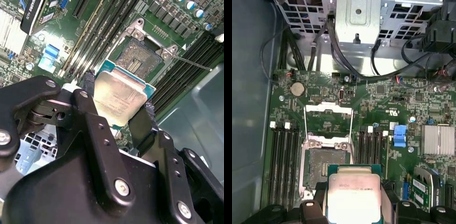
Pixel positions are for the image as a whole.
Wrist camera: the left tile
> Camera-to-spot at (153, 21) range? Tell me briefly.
That's 22.1cm.
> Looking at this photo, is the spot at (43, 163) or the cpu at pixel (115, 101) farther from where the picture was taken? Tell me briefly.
The spot at (43, 163) sits farther back.
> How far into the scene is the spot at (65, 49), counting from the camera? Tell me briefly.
About 23.9cm from the camera.
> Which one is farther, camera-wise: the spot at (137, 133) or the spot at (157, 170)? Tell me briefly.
The more distant is the spot at (137, 133).
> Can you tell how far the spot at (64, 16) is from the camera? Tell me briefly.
Depth: 21.7cm.
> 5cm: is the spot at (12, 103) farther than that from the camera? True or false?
true
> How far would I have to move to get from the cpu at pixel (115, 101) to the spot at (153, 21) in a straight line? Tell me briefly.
That's roughly 13.3cm.
